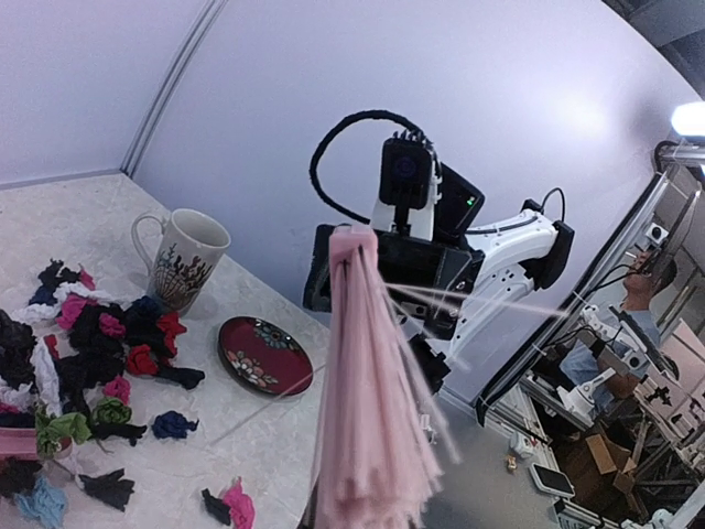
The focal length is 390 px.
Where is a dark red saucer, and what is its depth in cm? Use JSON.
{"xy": [260, 355], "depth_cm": 57.2}
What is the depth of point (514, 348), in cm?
81.7
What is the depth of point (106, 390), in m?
0.337
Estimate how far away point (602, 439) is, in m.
2.528
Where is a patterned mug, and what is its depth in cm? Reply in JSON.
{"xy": [192, 250], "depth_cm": 47.4}
